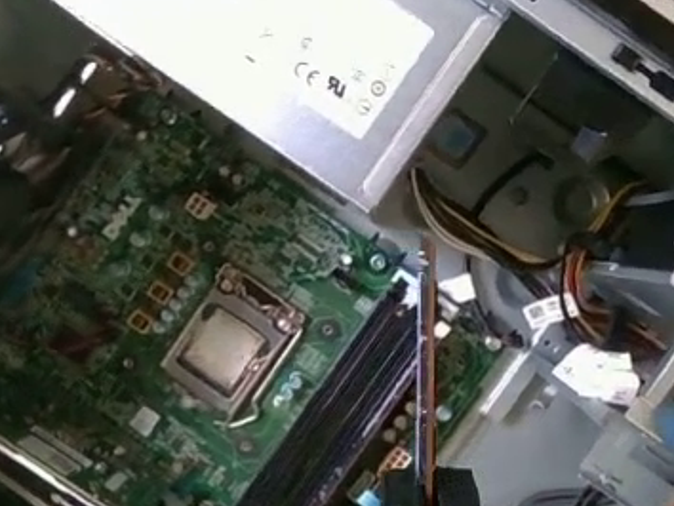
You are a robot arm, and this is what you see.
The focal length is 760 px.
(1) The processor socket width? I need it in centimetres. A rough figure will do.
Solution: Best guess: 5 cm.
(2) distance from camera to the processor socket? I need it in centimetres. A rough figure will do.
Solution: Its depth is about 39 cm.
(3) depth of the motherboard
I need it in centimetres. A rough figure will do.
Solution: It's 39 cm away.
